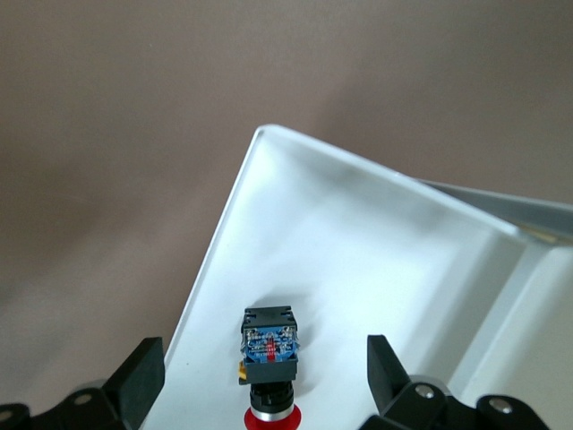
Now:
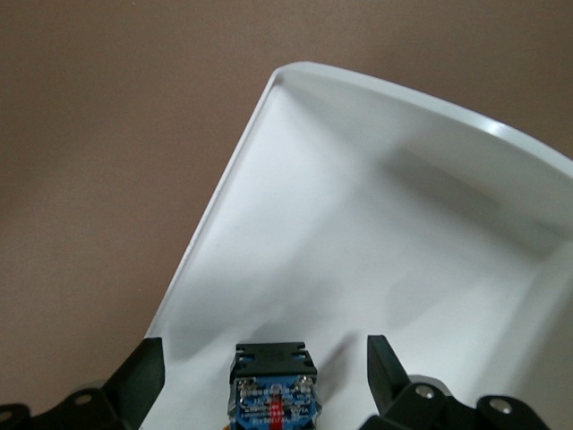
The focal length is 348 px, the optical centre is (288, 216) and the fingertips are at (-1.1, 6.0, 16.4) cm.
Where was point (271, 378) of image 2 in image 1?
[266, 328]
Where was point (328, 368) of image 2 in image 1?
[308, 322]
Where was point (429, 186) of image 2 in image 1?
[373, 197]
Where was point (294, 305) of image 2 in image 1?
[282, 282]
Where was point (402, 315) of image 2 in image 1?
[358, 285]
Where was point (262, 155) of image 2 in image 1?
[254, 183]
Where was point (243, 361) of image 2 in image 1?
[248, 319]
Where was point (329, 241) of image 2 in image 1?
[304, 238]
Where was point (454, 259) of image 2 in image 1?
[393, 246]
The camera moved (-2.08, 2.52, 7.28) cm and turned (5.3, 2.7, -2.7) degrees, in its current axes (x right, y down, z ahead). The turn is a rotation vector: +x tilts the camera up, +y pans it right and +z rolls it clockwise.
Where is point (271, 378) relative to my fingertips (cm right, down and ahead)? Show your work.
Same point in image 1: (266, 328)
Lens distortion: small
Corrected for the turn = (266, 328) rotated by (-5.3, -2.7, 2.7) degrees = (242, 364)
Shift in x = 242 - 271 = -29 px
Pixels from centre = 242 - 288 = -46 px
Depth = (focal length * move right - pixels from centre * move ahead) / shift = (348 * (-2.08) - (-46) * 7.28) / (-29) = (-723.84 - (-334.88)) / (-29) = -388.96 / (-29) = 13.4 cm
Right of the camera = (x - centre x) * depth / focal length = (271 - 288) * 13.4 / 348 = -0.7 cm
Down from the camera = (y - centre y) * depth / focal length = (378 - 216) * 13.4 / 348 = 6.2 cm
From the fingertips = (right, down, depth) - fingertips = (-0.7, 6.2, 13.4) - (-1.1, 6.0, 16.4) = (0.4, 0.2, -3.0) cm
Between the fingers? maybe
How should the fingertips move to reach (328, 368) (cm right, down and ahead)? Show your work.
Same point in image 1: (308, 322)
Lens distortion: small
Corrected for the turn = (308, 322) rotated by (-5.3, -2.7, 2.7) degrees = (286, 359)
Shift in x = 286 - 328 = -42 px
Pixels from centre = 286 - 288 = -2 px
Depth = (focal length * move right - pixels from centre * move ahead) / shift = (348 * (-2.08) - (-2) * 7.28) / (-42) = (-723.84 - (-14.56)) / (-42) = -709.28 / (-42) = 16.9 cm
Right of the camera = (x - centre x) * depth / focal length = (328 - 288) * 16.9 / 348 = 1.9 cm
Down from the camera = (y - centre y) * depth / focal length = (368 - 216) * 16.9 / 348 = 7.4 cm
From the fingertips = (right, down, depth) - fingertips = (1.9, 7.4, 16.9) - (-1.1, 6.0, 16.4) = (3.0, 1.4, 0.5) cm
Between the fingers? maybe
